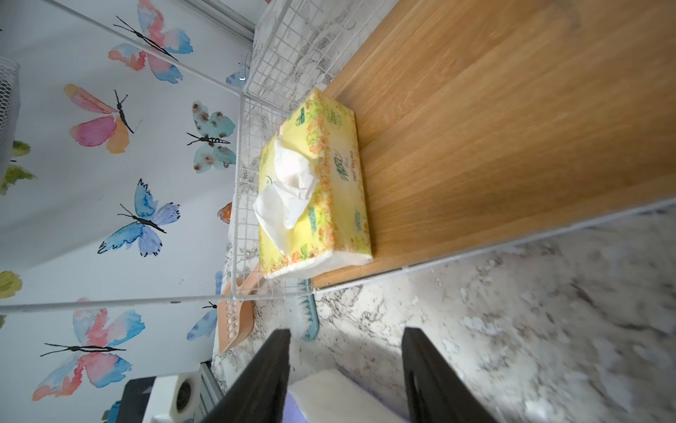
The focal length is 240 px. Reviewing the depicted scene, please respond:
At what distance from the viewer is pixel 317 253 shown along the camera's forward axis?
0.487ft

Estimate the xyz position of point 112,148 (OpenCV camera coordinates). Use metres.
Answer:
(-0.425, -0.107, 0.441)

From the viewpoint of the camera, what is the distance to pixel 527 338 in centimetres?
11.4

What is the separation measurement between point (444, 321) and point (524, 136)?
0.340 ft

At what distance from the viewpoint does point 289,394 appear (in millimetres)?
162

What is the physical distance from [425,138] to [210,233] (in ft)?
1.732

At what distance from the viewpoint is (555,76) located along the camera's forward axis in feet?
0.355

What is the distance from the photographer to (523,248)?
11.9 cm

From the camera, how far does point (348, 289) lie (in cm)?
20.8

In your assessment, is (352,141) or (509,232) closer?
(509,232)

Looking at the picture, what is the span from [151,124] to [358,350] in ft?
1.833

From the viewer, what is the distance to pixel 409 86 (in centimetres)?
17.2

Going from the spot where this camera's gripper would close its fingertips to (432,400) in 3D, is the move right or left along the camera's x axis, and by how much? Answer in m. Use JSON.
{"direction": "right", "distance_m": 0.026}

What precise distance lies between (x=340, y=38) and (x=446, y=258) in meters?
0.256

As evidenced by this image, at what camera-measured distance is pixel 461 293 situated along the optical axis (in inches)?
5.46

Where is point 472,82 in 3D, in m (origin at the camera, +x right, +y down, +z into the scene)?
(0.077, -0.069, 0.137)

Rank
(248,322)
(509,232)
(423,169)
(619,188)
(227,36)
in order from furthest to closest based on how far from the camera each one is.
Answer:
(227,36)
(248,322)
(423,169)
(509,232)
(619,188)

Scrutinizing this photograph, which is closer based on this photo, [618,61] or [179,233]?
[618,61]

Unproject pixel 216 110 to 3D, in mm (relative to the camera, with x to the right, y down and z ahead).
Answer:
(-291, -219, 555)

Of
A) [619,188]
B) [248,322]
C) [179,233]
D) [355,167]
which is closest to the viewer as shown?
[619,188]

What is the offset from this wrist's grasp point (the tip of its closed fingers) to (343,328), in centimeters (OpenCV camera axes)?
(0.3, 4.6, 11.2)

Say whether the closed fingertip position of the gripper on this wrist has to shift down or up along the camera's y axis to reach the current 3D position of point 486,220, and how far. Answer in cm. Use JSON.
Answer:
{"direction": "up", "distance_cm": 4.6}

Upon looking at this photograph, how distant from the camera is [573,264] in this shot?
0.105m

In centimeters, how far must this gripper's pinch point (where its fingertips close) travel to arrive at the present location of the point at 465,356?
8.4

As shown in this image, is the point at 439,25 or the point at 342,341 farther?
the point at 342,341

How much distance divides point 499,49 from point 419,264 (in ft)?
0.403

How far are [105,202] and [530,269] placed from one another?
2.015 ft
